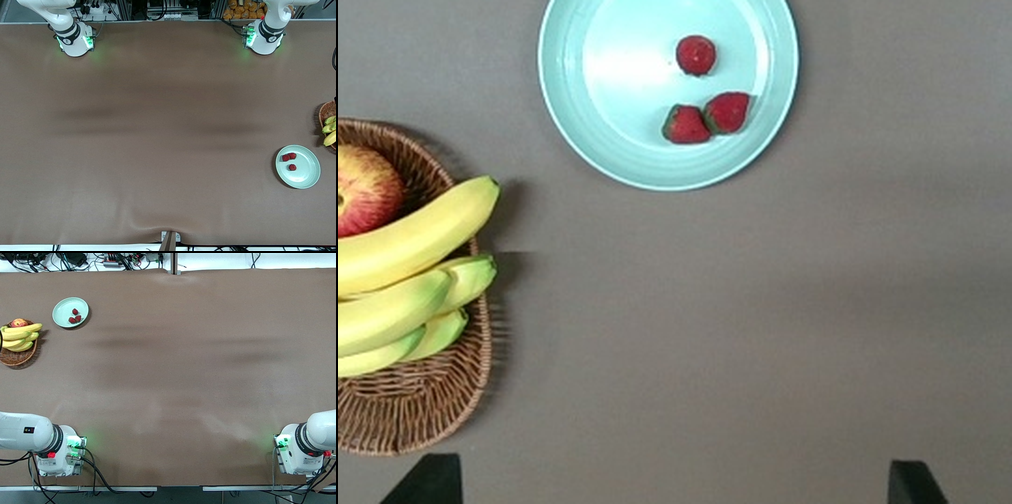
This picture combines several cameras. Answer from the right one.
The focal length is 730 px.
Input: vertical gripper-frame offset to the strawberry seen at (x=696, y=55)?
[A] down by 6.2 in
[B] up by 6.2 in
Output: [B] up by 6.2 in
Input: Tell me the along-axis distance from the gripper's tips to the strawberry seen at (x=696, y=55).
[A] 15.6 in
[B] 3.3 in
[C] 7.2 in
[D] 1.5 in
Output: [A] 15.6 in
